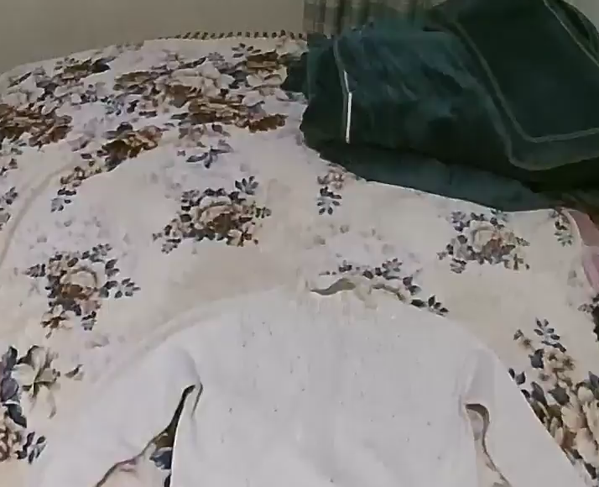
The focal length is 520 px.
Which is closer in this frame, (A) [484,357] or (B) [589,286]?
(A) [484,357]

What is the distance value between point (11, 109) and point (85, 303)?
894mm

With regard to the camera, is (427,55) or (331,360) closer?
(331,360)

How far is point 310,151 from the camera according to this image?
1.23 meters

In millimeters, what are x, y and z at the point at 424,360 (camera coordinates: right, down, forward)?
(214, 190, 840)

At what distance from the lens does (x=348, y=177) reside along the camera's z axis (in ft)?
3.89

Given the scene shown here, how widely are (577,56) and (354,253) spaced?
77.9 cm

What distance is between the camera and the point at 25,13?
1.71m

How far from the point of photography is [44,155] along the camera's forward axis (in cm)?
121.2

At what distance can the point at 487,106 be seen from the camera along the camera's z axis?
111.7cm

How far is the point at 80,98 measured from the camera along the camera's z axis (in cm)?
139.8

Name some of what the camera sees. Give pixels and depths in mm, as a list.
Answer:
- small white knit sweater (320,442): 713 mm
- floral bedspread (101,224): 1044 mm
- folded dark green blanket (479,98): 1128 mm

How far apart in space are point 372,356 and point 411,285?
203 mm

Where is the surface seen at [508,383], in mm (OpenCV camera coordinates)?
(368, 220, 814)

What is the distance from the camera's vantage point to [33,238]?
3.312 feet

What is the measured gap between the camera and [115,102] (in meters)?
1.37

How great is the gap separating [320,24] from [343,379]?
1398 mm

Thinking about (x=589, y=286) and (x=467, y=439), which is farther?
(x=589, y=286)
